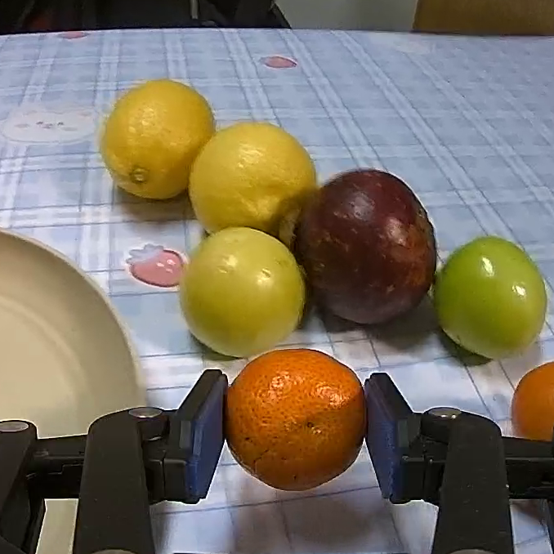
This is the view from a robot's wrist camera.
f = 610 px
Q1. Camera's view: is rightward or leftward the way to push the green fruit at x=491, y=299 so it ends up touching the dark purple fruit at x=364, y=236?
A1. leftward

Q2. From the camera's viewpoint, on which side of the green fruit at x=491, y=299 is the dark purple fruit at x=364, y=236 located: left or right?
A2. left

